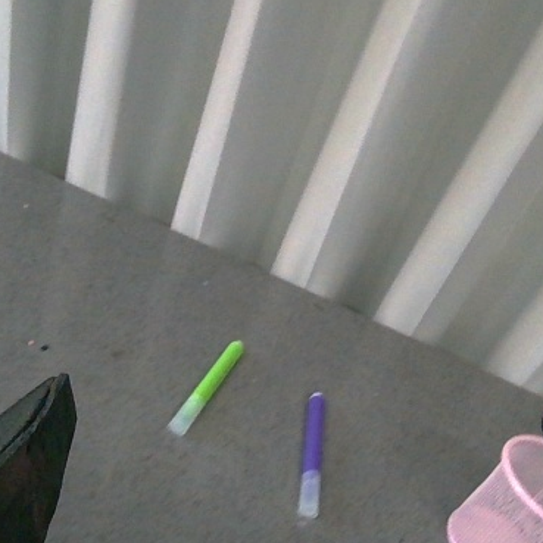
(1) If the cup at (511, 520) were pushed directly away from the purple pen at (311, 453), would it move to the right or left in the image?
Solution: Right
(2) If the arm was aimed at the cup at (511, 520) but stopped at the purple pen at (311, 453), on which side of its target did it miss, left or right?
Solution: Left
